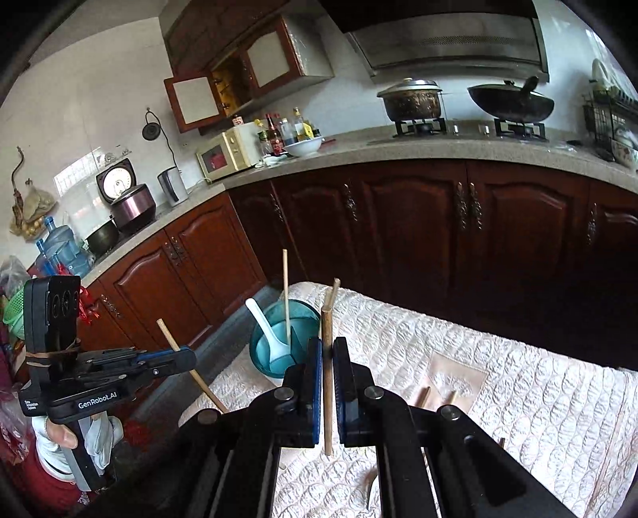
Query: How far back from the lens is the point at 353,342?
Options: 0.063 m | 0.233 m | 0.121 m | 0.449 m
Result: 0.449 m
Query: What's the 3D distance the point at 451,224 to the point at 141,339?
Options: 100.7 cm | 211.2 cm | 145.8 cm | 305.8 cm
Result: 145.8 cm
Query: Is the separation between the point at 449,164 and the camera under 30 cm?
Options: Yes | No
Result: No
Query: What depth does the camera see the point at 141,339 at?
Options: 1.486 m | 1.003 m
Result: 1.003 m
